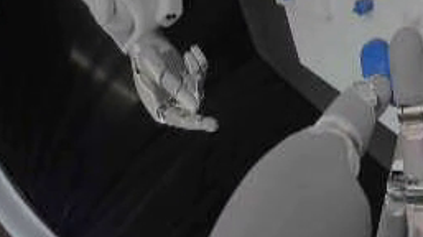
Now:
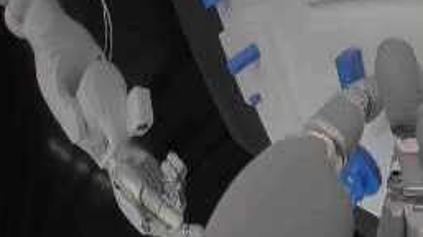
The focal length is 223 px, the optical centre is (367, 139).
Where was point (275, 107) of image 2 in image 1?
[307, 1]
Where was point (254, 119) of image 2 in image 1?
[282, 21]
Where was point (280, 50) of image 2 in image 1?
out of view
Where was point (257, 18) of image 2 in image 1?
out of view
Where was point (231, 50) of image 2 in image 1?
out of view
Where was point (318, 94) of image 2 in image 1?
out of view
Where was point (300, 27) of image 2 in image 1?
out of view
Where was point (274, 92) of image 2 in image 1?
out of view
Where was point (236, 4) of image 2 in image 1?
out of view
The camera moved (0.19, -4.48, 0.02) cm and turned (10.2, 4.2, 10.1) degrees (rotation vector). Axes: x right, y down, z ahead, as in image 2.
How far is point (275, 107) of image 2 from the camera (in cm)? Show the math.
In image 1: (307, 1)
Lens distortion: too large to triangulate
Depth ~ 27.9 cm
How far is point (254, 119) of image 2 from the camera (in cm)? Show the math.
In image 1: (282, 21)
Lens distortion: too large to triangulate
Depth ~ 40.1 cm
